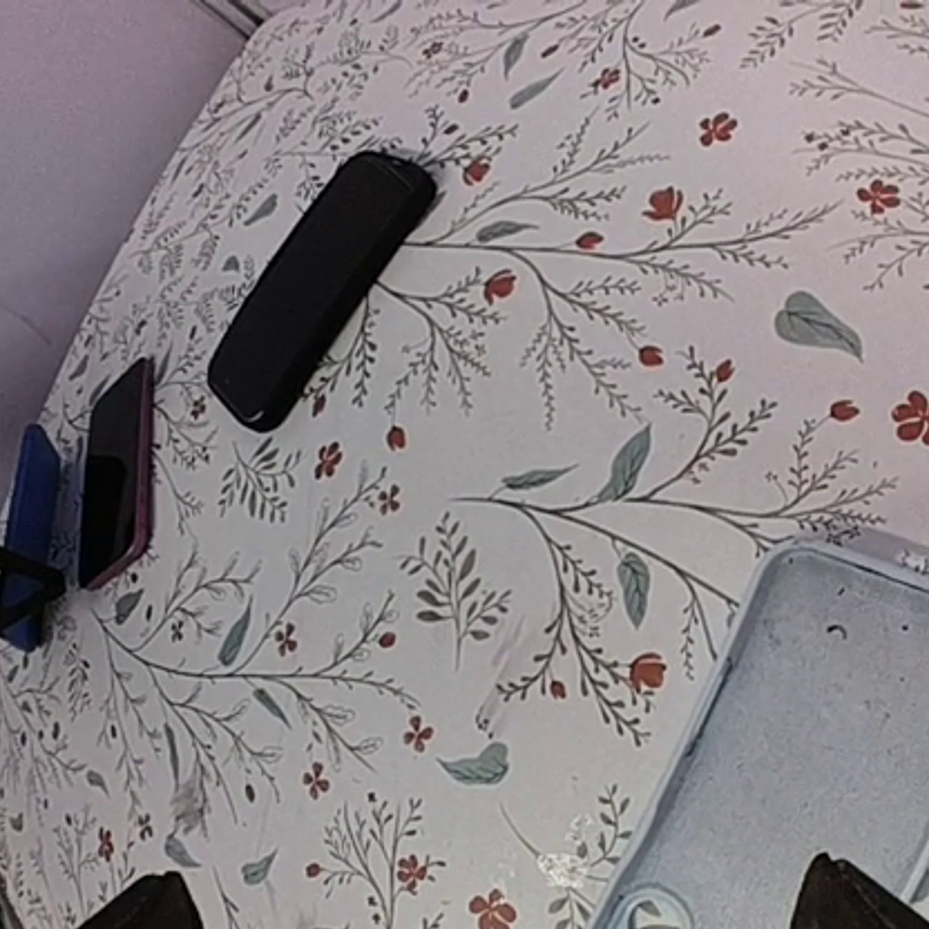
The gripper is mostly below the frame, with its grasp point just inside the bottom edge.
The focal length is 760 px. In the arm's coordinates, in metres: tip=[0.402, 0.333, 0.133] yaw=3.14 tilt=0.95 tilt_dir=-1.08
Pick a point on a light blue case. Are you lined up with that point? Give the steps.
Light blue case: at (840, 726)
Going straight down, the gripper lands at: (743, 848)
Offset right in the picture: about 0.030 m
Offset up in the picture: about 0.030 m
Picture right, in the arm's axes = (cos(yaw), sin(yaw)) = (cos(3.14), sin(3.14)) = (-1.000, 0.002)
Picture up, in the arm's axes = (-sin(yaw), cos(yaw)) = (-0.002, -1.000)
Move = offset right * picture right + offset up * picture up = 0.030 * (-1.000, 0.002) + 0.030 * (-0.002, -1.000) = (-0.030, -0.030) m
Goal = tip + move = (0.402, 0.333) + (-0.030, -0.030) = (0.372, 0.303) m
Distance to move = sqrt((-0.030)^2 + (-0.030)^2) = 0.042 m
Lined up (within 0.02 m)? 0.042 >= 0.02, so no
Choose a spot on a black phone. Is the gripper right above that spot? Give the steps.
Black phone: at (374, 202)
Going straight down, the gripper lands at: (743, 848)
Offset right in the picture: about -0.129 m
Offset up in the picture: about 0.287 m
Picture right, in the arm's axes = (cos(yaw), sin(yaw)) = (cos(3.14), sin(3.14)) = (-1.000, 0.002)
Picture up, in the arm's axes = (-sin(yaw), cos(yaw)) = (-0.002, -1.000)
Move = offset right * picture right + offset up * picture up = -0.129 * (-1.000, 0.002) + 0.287 * (-0.002, -1.000) = (0.128, -0.287) m
Goal = tip + move = (0.402, 0.333) + (0.128, -0.287) = (0.530, 0.046) m
Distance to move = sqrt(0.128^2 + (-0.287)^2) = 0.314 m
Lined up (within 0.02 m)? 0.314 >= 0.02, so no
